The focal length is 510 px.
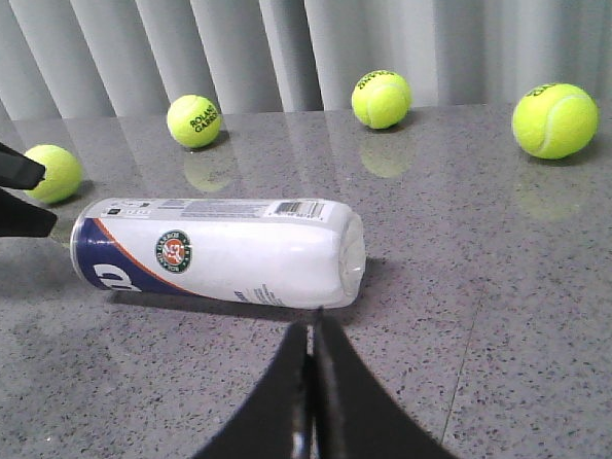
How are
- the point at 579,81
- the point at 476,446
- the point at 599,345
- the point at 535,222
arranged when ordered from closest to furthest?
the point at 476,446, the point at 599,345, the point at 535,222, the point at 579,81

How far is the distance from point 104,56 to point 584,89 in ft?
2.36

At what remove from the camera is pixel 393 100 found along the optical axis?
1.855 feet

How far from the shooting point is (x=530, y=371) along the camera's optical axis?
27.7 centimetres

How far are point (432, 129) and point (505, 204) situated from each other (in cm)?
18.3

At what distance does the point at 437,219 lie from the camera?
41.8cm

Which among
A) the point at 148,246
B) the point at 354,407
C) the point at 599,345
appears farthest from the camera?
the point at 148,246

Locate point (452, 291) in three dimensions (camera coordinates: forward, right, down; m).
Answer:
(0.342, 0.098, 0.042)

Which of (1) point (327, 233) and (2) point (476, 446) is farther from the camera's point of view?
(1) point (327, 233)

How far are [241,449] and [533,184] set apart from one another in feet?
1.39

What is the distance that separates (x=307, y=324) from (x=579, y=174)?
0.28 metres

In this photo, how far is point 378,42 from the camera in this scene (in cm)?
66.7

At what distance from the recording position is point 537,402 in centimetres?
26.0

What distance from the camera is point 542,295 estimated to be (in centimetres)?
32.2

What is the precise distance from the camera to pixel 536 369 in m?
0.28

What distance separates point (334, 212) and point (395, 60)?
0.41 m

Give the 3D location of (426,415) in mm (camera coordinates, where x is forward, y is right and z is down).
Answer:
(266, 62, 96)

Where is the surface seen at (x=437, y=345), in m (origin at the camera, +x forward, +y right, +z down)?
(0.304, 0.078, 0.069)

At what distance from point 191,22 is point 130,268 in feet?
1.73

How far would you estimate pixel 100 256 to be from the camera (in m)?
0.37

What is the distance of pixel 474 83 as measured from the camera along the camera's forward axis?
2.143 ft

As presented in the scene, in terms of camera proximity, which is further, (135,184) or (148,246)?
(135,184)

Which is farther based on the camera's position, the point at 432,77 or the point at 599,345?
the point at 432,77
